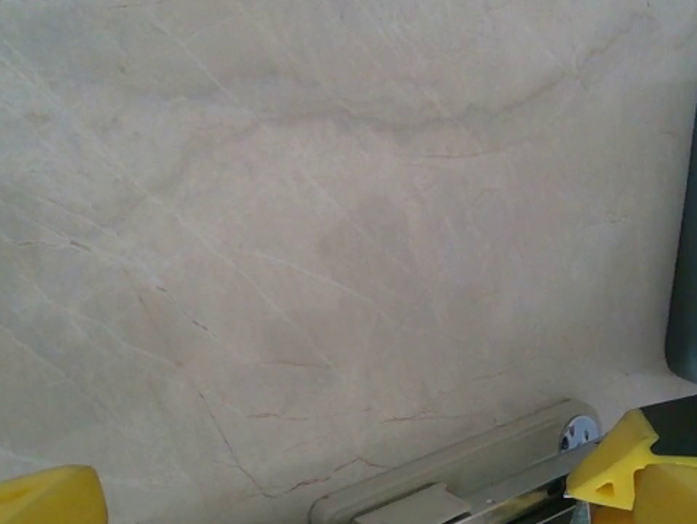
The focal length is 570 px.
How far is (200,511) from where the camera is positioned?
16.9 centimetres

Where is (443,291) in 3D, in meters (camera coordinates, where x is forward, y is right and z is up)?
(0.217, 0.036, -0.011)

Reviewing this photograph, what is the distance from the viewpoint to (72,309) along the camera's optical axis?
149mm

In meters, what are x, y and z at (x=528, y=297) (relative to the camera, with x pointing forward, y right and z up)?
(0.244, 0.078, -0.015)

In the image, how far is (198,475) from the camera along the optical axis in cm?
16.8

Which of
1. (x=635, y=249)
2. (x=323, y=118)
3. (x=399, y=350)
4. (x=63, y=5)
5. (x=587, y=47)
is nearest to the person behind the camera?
(x=63, y=5)

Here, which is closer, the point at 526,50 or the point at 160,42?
the point at 160,42

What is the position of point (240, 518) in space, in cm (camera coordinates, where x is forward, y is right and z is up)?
(17.6, -3.4, -8.0)

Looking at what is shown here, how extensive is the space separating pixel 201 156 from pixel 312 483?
0.111 meters

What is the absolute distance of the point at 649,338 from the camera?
0.297m

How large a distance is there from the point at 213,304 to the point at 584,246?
0.177 m

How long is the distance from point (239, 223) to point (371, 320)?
0.193 feet

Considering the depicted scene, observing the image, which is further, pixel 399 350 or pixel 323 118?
pixel 399 350

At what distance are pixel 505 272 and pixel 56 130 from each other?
169mm

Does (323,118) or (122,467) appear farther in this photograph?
(323,118)

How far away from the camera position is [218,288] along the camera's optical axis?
170 mm

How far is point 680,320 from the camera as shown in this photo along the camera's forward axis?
30.1 centimetres

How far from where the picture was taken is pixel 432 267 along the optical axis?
213 mm

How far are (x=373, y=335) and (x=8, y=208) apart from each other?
0.116 m

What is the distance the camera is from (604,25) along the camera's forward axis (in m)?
0.263

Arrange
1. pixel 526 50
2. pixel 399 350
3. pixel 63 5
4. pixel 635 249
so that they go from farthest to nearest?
pixel 635 249, pixel 526 50, pixel 399 350, pixel 63 5

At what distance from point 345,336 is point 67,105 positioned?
0.107 m

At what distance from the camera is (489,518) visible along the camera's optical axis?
0.196 m
